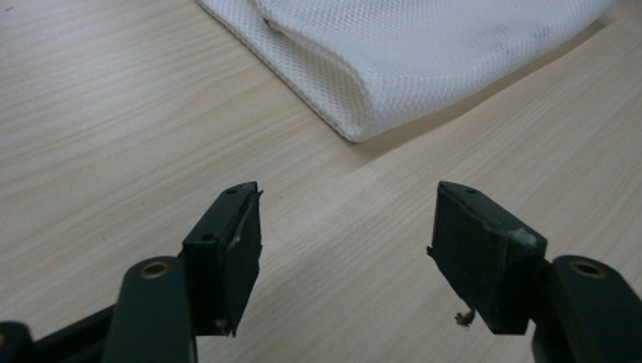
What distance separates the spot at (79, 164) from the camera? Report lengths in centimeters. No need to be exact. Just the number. 17
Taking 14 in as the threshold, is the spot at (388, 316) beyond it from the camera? no
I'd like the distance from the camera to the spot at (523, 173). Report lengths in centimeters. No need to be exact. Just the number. 22
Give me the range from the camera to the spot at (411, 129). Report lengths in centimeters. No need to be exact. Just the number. 22
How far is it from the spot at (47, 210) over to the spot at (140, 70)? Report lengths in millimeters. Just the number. 96
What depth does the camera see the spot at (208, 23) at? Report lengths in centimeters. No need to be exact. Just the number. 23
